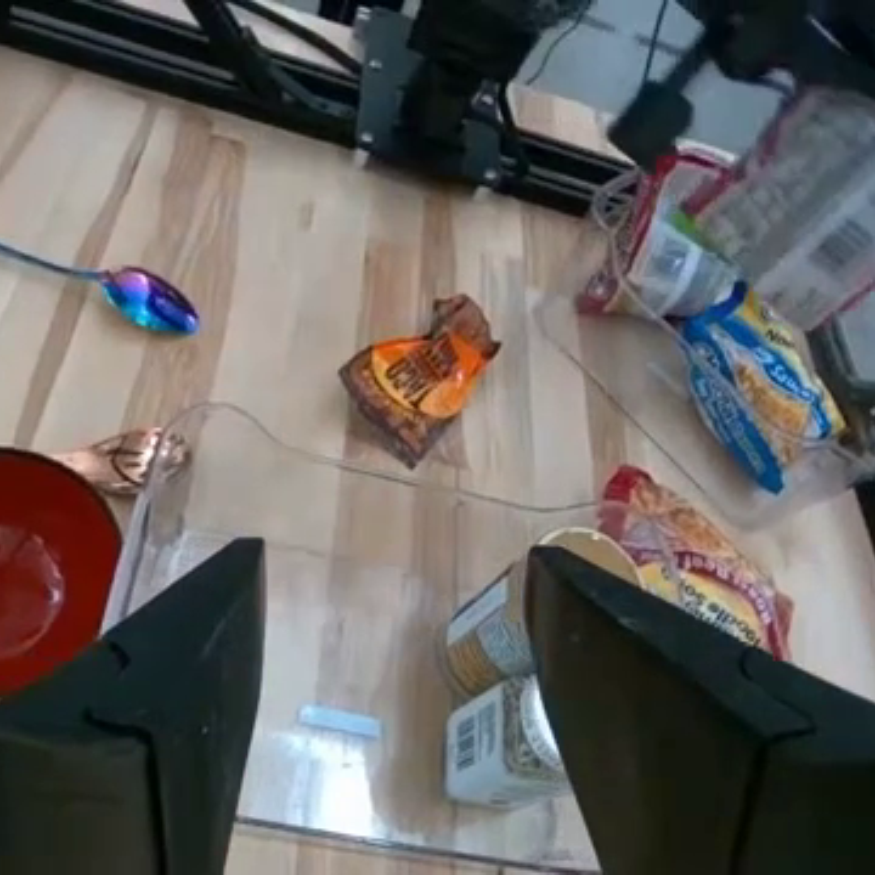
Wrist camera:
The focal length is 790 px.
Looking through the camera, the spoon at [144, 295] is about 49.5 centimetres away.
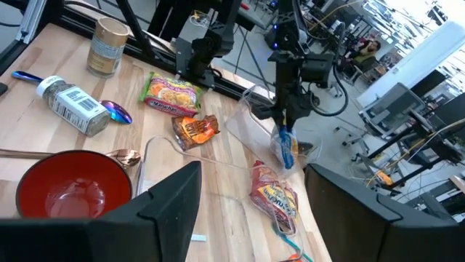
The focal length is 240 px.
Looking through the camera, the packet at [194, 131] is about 54.5 centimetres away.
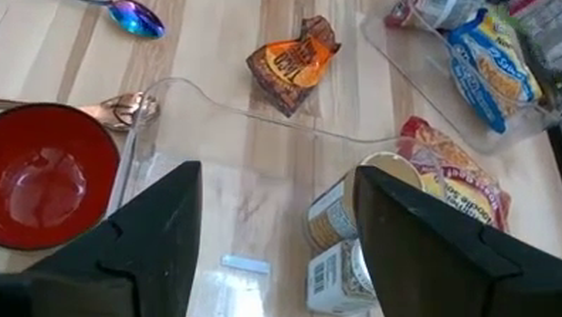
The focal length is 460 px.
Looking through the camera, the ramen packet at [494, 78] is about 55.7 centimetres away.
